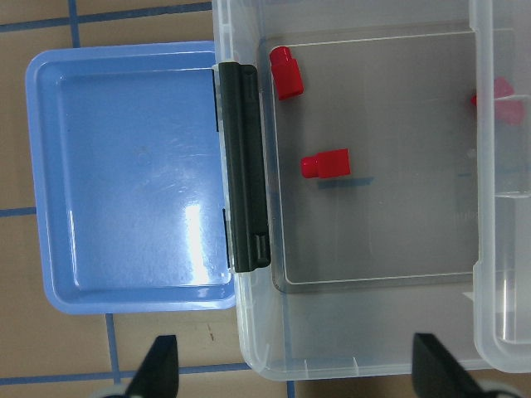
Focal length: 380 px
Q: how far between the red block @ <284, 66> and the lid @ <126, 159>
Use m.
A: They're about 0.238 m apart.
